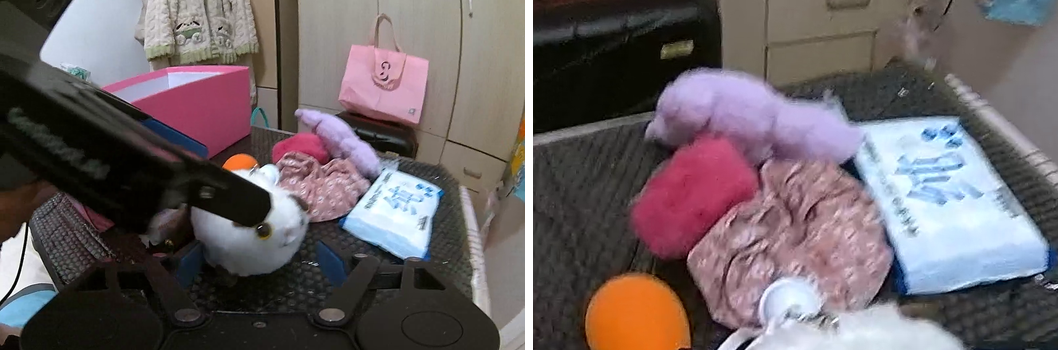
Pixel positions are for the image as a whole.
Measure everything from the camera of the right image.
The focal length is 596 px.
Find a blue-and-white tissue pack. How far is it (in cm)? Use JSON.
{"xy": [951, 207], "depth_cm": 30.1}
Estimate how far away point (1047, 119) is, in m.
0.944
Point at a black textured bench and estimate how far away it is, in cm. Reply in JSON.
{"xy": [546, 207], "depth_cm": 28.7}
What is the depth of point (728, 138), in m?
0.269
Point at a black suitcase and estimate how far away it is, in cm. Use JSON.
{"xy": [605, 54], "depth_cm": 76.7}
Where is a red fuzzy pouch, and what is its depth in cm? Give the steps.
Location: (693, 197)
Endpoints: (640, 239), (740, 150)
Span in pixels = sqrt((740 - 640)^2 + (239 - 150)^2) = 134 px
Real span: about 6.0 cm
Distance from the camera = focal length * real span / span in pixels = 596 * 6.0 / 134 = 26.7 cm
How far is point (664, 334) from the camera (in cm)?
20.7
